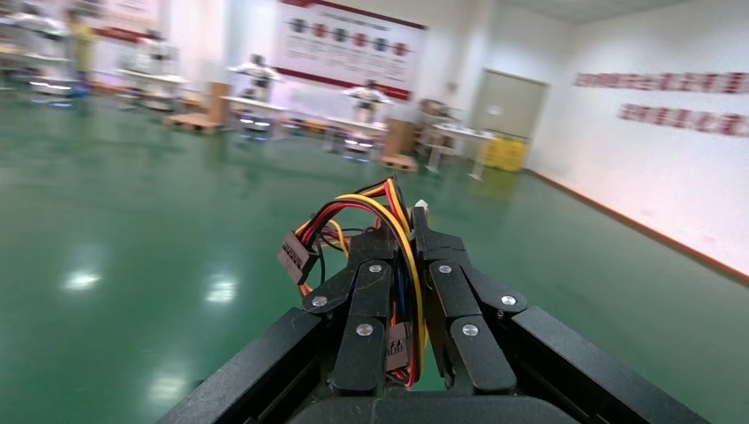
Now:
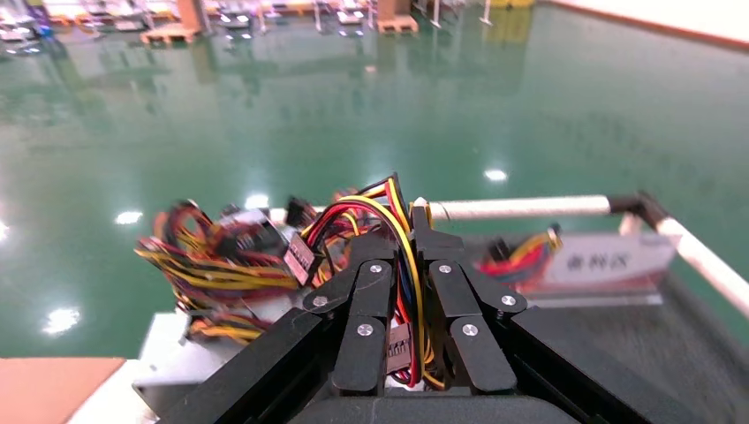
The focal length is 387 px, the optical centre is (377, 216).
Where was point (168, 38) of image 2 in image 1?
[189, 125]
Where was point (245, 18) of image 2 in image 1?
[264, 124]
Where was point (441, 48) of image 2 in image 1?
[433, 189]
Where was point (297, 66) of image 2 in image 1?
[299, 178]
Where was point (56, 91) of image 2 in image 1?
[65, 143]
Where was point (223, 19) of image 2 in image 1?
[244, 120]
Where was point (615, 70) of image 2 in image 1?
[581, 248]
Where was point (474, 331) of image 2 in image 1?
on the gripper
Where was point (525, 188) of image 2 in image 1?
hidden
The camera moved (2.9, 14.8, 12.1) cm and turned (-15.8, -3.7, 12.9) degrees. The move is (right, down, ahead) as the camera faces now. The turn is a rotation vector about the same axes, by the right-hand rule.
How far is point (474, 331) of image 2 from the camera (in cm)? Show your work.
Same point in image 1: it moves with the camera, so can't triangulate
Depth by eye ≈ 8.9 cm
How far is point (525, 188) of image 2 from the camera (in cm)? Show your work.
Same point in image 1: hidden, so can't triangulate
Depth by eye ≈ 217.2 cm
